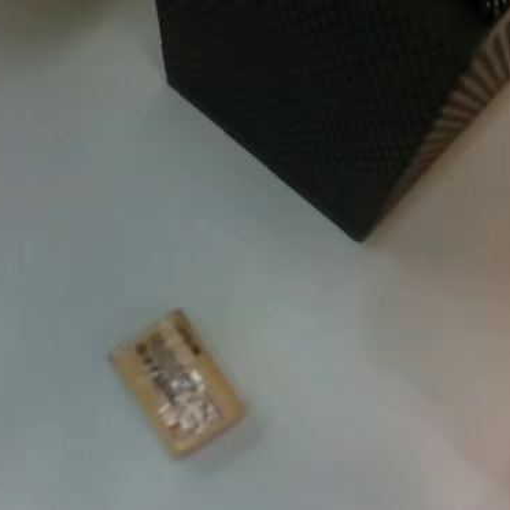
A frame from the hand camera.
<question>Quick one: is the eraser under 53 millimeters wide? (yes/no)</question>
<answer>Yes</answer>
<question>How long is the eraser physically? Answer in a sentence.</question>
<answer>Lengthwise, the eraser comes in at around 32 millimeters.</answer>
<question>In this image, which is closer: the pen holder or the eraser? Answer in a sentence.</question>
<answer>Of the pen holder and the eraser, the one in front from the camera's view is the pen holder.</answer>
